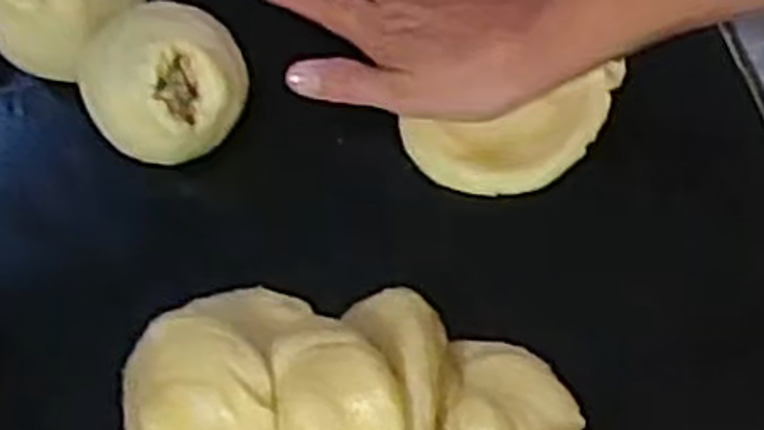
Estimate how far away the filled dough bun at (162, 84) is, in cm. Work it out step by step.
Edge pixels: (76, 83), (249, 83)
Physical size ~ 8.4 cm
Size in pixels = 249 - 76 = 173 px
Focal length ~ 1120 px
Distance from the camera = focal length * physical size / size in pixels = 1120 * 8.4 / 173 = 54.4 cm
